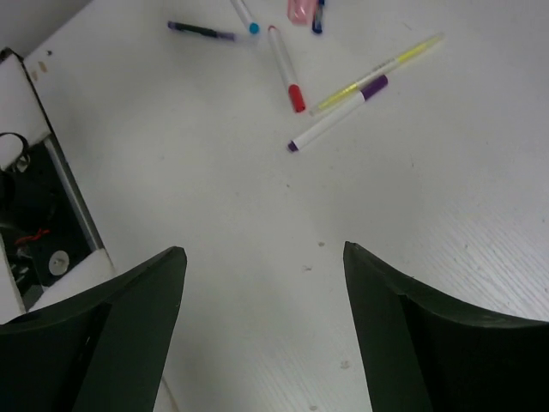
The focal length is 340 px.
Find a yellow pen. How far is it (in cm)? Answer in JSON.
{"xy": [389, 64], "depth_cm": 35.2}
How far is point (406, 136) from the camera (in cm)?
33.2
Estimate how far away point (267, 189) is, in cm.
36.0
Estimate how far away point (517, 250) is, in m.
0.279
